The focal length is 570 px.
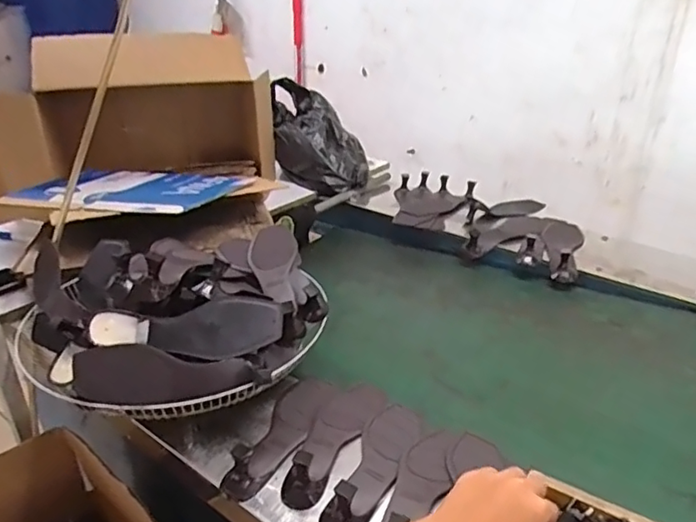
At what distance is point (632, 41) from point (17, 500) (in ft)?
6.369

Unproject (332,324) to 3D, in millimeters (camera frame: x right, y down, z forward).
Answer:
(-28, 111, 987)

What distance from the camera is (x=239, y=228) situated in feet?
3.467

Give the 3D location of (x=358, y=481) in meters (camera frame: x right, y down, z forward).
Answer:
(0.011, 0.247, 0.636)

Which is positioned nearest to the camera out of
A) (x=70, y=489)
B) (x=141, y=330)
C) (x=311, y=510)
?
(x=311, y=510)

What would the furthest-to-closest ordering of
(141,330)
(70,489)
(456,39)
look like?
(456,39), (70,489), (141,330)

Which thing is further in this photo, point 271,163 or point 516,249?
point 271,163

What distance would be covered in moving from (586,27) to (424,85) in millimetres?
585

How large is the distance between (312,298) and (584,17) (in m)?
1.542

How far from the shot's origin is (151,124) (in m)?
1.330

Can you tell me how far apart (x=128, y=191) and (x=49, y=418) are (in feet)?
1.426

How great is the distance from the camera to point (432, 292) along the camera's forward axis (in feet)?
3.668

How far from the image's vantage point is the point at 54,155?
4.046 feet

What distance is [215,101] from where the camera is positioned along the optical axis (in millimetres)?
1336

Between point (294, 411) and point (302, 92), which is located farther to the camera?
point (302, 92)

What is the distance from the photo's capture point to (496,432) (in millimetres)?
747

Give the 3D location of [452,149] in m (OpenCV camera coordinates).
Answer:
(0.397, -0.426, 2.199)

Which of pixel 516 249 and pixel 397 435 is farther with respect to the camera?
pixel 516 249

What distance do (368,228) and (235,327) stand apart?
30.15 inches

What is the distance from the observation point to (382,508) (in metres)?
0.606

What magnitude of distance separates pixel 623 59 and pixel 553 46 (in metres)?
0.232

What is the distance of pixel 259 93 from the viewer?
1286mm

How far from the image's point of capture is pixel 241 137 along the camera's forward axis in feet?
4.765
